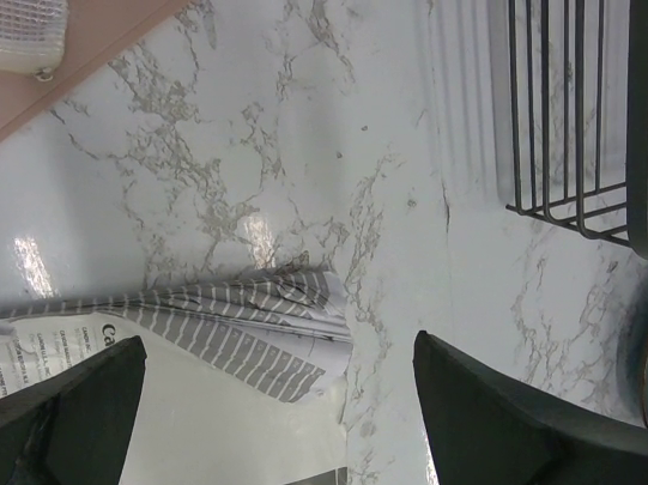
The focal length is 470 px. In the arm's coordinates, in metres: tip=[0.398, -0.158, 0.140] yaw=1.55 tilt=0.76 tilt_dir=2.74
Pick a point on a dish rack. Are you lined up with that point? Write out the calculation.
Dish rack: pixel (641, 119)
Spot straight below the gripper: (209, 286)
Offset right in the picture ~ 0.168 m
Offset up in the picture ~ 0.081 m
Picture right, in the arm's axes = (cos(yaw), sin(yaw)) = (cos(1.55), sin(1.55)) = (0.021, 1.000)
Picture up, in the arm's axes = (-sin(yaw), cos(yaw)) = (-1.000, 0.021)
Move = offset right * picture right + offset up * picture up = 0.168 * (0.021, 1.000) + 0.081 * (-1.000, 0.021) = (-0.077, 0.170) m
Goal = tip + move = (0.398, -0.158) + (-0.077, 0.170) = (0.321, 0.012) m
Length of the move = sqrt((-0.077)**2 + 0.170**2) = 0.187 m
Lined up (within 0.02 m)? 0.187 >= 0.02, so no
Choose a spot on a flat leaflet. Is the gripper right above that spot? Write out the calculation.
Flat leaflet: pixel (240, 335)
Spot straight below the gripper: (209, 286)
Offset right in the picture ~ 0.014 m
Offset up in the picture ~ -0.025 m
Picture right, in the arm's axes = (cos(yaw), sin(yaw)) = (cos(1.55), sin(1.55)) = (0.021, 1.000)
Picture up, in the arm's axes = (-sin(yaw), cos(yaw)) = (-1.000, 0.021)
Move = offset right * picture right + offset up * picture up = 0.014 * (0.021, 1.000) + (-0.025) * (-1.000, 0.021) = (0.025, 0.013) m
Goal = tip + move = (0.398, -0.158) + (0.025, 0.013) = (0.423, -0.145) m
Length of the move = sqrt(0.025**2 + 0.013**2) = 0.028 m
Lined up (within 0.02 m)? 0.028 >= 0.02, so no
